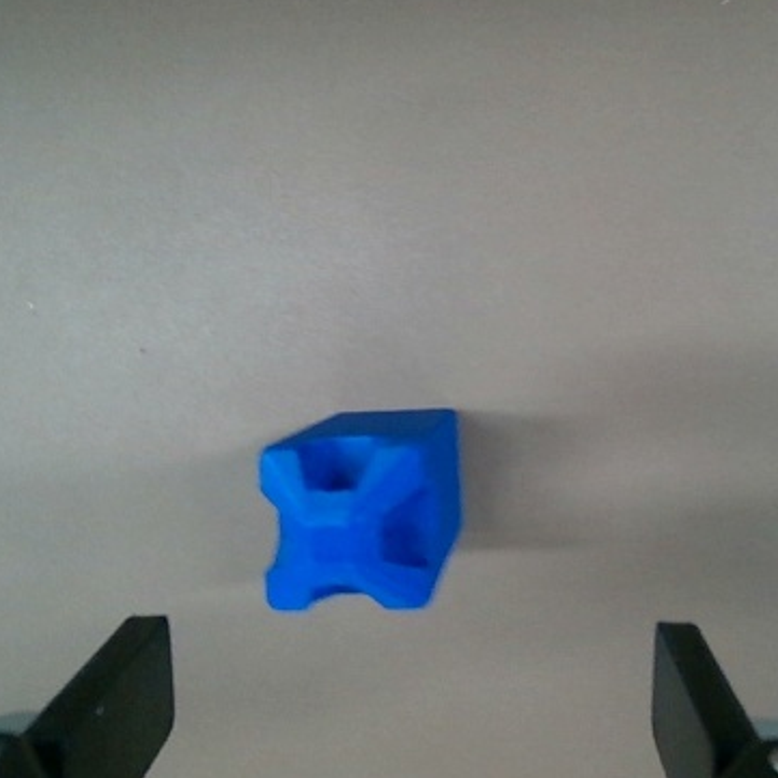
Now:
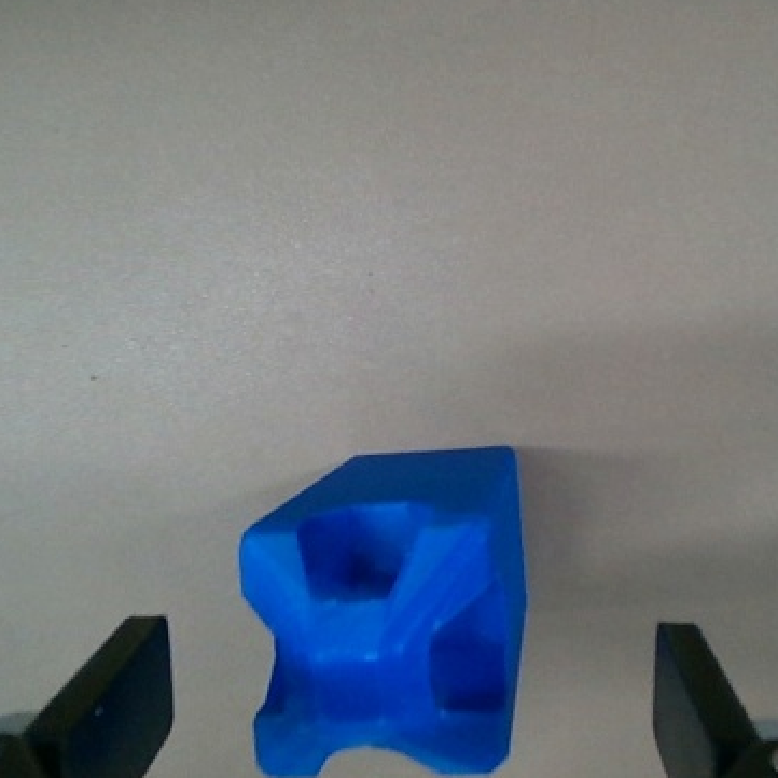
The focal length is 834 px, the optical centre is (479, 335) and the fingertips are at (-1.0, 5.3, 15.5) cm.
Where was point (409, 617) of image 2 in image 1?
[366, 503]
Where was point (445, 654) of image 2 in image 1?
[392, 538]
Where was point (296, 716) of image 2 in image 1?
[293, 567]
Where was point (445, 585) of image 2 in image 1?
[391, 484]
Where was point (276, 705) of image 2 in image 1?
[281, 563]
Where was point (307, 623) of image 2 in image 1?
[301, 505]
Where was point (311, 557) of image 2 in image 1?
[305, 466]
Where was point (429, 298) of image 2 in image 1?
[396, 298]
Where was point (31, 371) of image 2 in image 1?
[95, 345]
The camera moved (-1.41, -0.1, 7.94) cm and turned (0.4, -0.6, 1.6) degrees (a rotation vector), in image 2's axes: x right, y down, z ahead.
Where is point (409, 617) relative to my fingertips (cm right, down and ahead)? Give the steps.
Match in image 1: (366, 503)
Lens distortion: small
Corrected for the turn = (366, 503) rotated by (-0.4, 0.6, -1.6) degrees = (380, 512)
Disparity in y = 512 - 617 = -105 px
Pixels from centre = 512 - 335 = 177 px
Depth = (focal length * move down - pixels from centre * move ahead) / disparity = (834 * (-0.1) - 177 * 7.94) / (-105) = (-83.4 - 1405.38) / (-105) = -1488.78 / (-105) = 14.2 cm
Right of the camera = (x - centre x) * depth / focal length = (409 - 479) * 14.2 / 834 = -1.2 cm
Down from the camera = (y - centre y) * depth / focal length = (617 - 335) * 14.2 / 834 = 4.8 cm
Offset = (right, down, depth) - fingertips = (-1.2, 4.8, 14.2) - (-1.0, 5.3, 15.5) = (-0.2, -0.5, -1.3) cm
Between the fingers? yes
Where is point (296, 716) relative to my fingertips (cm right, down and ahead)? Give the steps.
Match in image 1: (293, 567)
Lens distortion: small
Corrected for the turn = (293, 567) rotated by (-0.4, 0.6, -1.6) degrees = (308, 578)
Disparity in y = 578 - 716 = -138 px
Pixels from centre = 578 - 335 = 243 px
Depth = (focal length * move down - pixels from centre * move ahead) / disparity = (834 * (-0.1) - 243 * 7.94) / (-138) = (-83.4 - 1929.42) / (-138) = -2012.82 / (-138) = 14.6 cm
Right of the camera = (x - centre x) * depth / focal length = (296 - 479) * 14.6 / 834 = -3.2 cm
Down from the camera = (y - centre y) * depth / focal length = (716 - 335) * 14.6 / 834 = 6.7 cm
Offset = (right, down, depth) - fingertips = (-3.2, 6.7, 14.6) - (-1.0, 5.3, 15.5) = (-2.2, 1.4, -0.9) cm
Between the fingers? maybe
